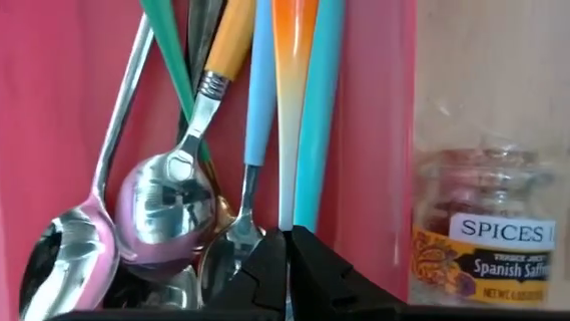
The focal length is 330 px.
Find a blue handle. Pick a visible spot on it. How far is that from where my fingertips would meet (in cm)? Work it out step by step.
Where the fingertips would meet: at (282, 240), depth ~ 11.0 cm
Blue handle: at (328, 30), depth ~ 11.4 cm
Forward = object depth - fingertip depth = 11.4 - 11.0 = 0.4 cm
Right of the fingertips ~ 1.7 cm
Down from the fingertips ~ -7.3 cm
Distance = sqrt(forward**2 + right**2 + down**2) = sqrt(0.4**2 + 1.7**2 + (-7.3)**2) = 7.5 cm
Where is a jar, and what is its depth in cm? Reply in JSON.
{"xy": [484, 229], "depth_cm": 9.7}
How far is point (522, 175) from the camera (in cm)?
9.9
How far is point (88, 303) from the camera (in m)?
0.135
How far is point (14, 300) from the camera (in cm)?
16.5
